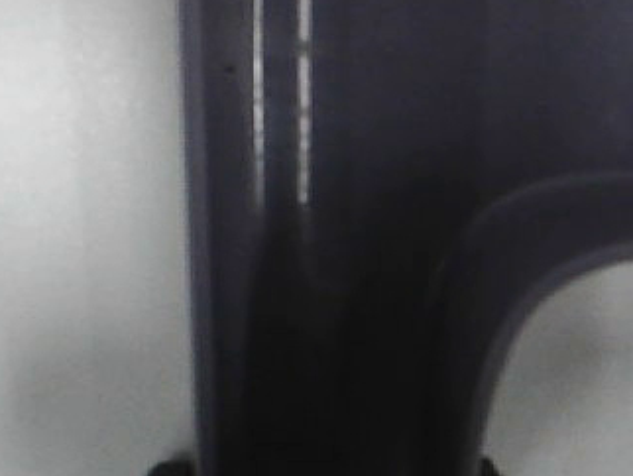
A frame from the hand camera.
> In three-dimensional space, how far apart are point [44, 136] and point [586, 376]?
8 cm
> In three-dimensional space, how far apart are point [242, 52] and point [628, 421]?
7 cm
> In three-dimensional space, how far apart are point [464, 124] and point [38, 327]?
6 cm
